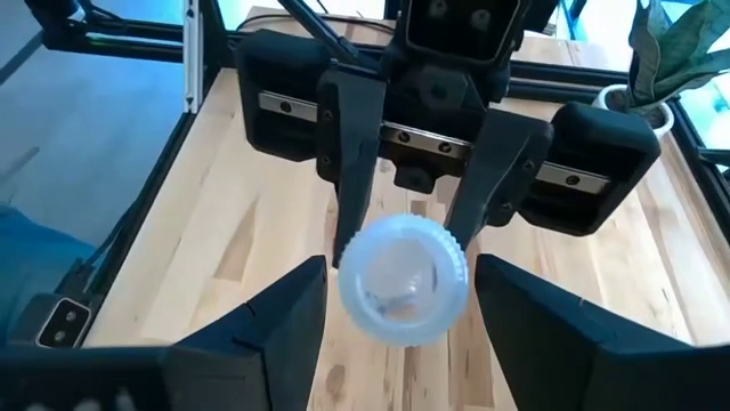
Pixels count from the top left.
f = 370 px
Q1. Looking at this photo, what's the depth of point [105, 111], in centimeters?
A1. around 160.5 centimeters

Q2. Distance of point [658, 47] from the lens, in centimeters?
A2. around 40.1 centimeters

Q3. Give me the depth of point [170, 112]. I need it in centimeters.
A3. around 52.7 centimeters

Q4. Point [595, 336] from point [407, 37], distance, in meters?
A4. around 0.144 meters

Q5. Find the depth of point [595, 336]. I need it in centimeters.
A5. around 6.0 centimeters

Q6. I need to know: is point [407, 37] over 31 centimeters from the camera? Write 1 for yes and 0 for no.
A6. 0

